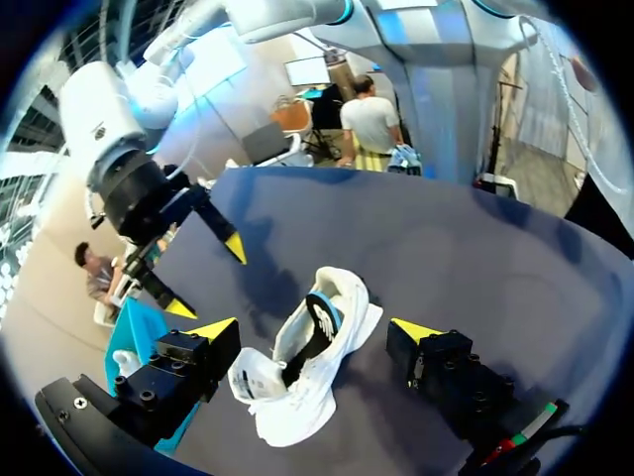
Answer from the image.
<question>distance from camera to the surface at (463, 202) in cm? Leave out the unit.</question>
<answer>33.2</answer>
<question>Work out how far the surface at (294, 300) is from the camera's viewpoint. (in cm) Leave out the unit.</question>
<answer>37.4</answer>
<question>Where along the depth axis is the surface at (289, 302), counting from the camera in cm? Leave out the unit.</question>
<answer>37.7</answer>
<question>How far is the surface at (253, 104) from where the picture was taken in cm? Leave out the unit.</question>
<answer>183.9</answer>
<question>How far into the scene is the surface at (175, 151), counting from the camera in cm? Leave out the unit.</question>
<answer>143.5</answer>
<question>The surface at (412, 171) — depth in cm? Leave out the unit.</question>
<answer>102.4</answer>
<question>Guess how far the surface at (193, 267) is from the lens. (in cm) Leave out the unit.</question>
<answer>58.0</answer>
